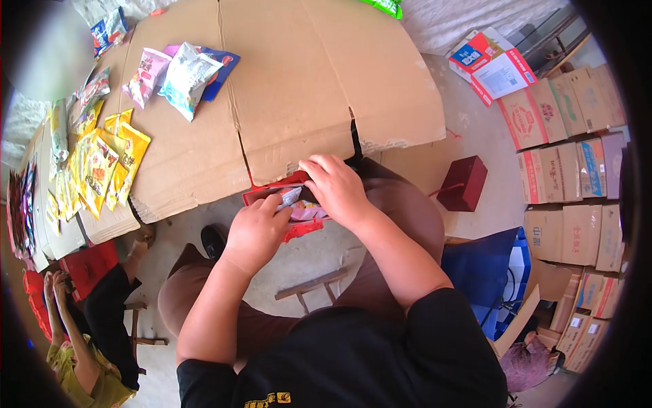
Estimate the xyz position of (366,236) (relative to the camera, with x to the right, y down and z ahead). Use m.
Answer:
(0.086, 0.070, 0.351)

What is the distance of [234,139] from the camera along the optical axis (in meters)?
0.351

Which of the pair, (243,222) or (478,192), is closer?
(243,222)

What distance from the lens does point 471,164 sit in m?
0.813

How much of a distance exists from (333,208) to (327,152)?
133mm

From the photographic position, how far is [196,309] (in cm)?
27.1

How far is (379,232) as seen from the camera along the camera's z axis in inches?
13.48

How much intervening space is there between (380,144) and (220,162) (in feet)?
1.094

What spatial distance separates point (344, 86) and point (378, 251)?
337 millimetres

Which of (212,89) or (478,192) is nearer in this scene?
(212,89)

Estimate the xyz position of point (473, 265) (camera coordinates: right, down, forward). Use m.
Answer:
(0.424, 0.190, 0.427)

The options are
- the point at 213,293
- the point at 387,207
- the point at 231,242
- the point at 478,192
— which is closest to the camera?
the point at 213,293

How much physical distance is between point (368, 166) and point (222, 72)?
19.55 inches

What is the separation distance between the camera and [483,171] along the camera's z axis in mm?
792

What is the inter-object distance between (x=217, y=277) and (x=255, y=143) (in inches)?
9.56

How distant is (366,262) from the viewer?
1.588 ft

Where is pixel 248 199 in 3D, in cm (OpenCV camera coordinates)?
(-15.0, 0.9, 44.3)

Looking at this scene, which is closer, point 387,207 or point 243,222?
point 243,222

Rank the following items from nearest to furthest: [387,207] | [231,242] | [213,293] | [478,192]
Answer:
[213,293]
[231,242]
[387,207]
[478,192]

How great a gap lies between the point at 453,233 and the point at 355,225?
98.2 cm

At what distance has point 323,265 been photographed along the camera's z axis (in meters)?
0.849

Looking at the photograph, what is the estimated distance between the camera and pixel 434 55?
1.013 m

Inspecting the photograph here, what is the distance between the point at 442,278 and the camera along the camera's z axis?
0.324 m
